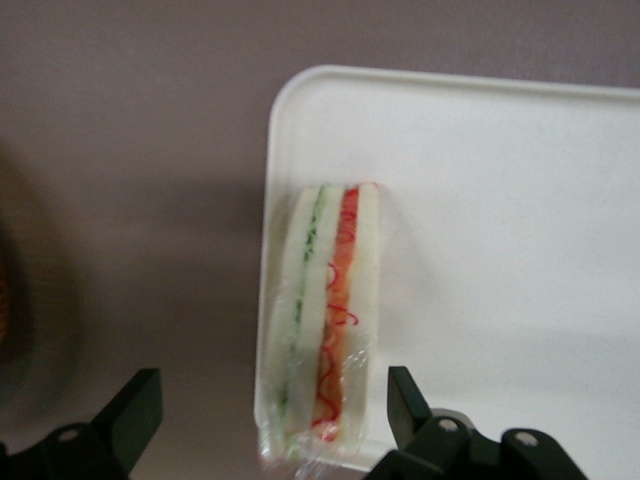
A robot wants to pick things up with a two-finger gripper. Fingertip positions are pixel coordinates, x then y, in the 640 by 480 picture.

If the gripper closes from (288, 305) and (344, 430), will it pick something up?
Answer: No

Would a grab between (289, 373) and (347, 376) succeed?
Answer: No

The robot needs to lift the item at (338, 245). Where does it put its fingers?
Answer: [[250, 356], [388, 370]]

